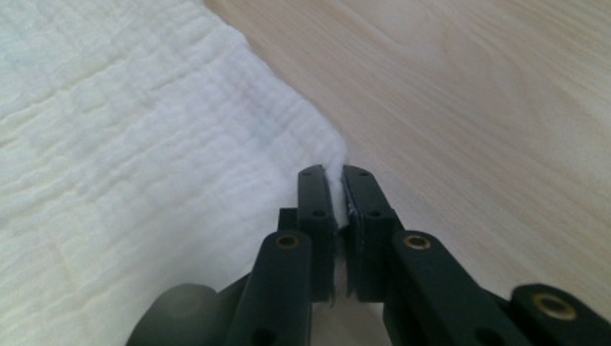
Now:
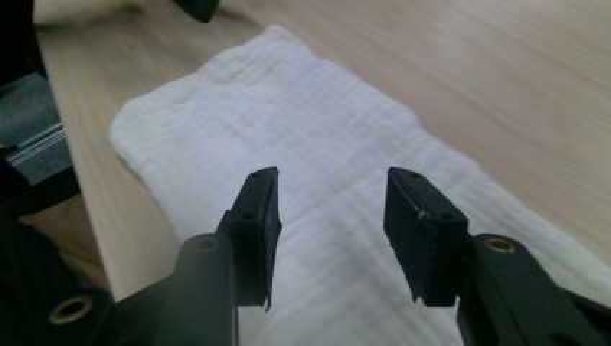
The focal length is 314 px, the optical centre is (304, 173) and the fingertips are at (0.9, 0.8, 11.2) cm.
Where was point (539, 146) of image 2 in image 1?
[419, 66]
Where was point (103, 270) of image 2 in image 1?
out of view
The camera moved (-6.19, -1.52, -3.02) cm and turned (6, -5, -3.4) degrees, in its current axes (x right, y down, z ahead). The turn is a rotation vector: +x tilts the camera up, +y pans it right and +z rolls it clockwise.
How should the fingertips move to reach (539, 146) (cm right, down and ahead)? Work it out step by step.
Match in image 1: (419, 66)
Lens distortion: small
Corrected for the turn = (419, 66) rotated by (-6, 5, 3.4) degrees = (453, 106)
Parallax in x = 453 − 539 = -86 px
Pixels from centre = 453 − 304 = 149 px
Depth = (focal length × move right − pixels from centre × move ahead) / parallax = (314 × (-6.19) − 149 × (-3.02)) / (-86) = (-1943.66 − (-449.98)) / (-86) = -1493.68 / (-86) = 17.4 cm
Right of the camera ≈ 13.2 cm
Down from the camera ≈ -1.5 cm
Offset = (right, down, depth) − fingertips = (13.2, -1.5, 17.4) − (0.9, 0.8, 11.2) = (12.3, -2.3, 6.2) cm
Between the fingers? no
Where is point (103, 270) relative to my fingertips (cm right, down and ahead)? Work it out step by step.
Match in image 1: out of view, so can't triangulate
Depth by eye ≈ 23.8 cm
Right of the camera ≈ -15.4 cm
Down from the camera ≈ 7.4 cm
Offset = (right, down, depth) − fingertips = (-15.4, 7.4, 23.8) − (0.9, 0.8, 11.2) = (-16.3, 6.6, 12.6) cm
Between the fingers? no
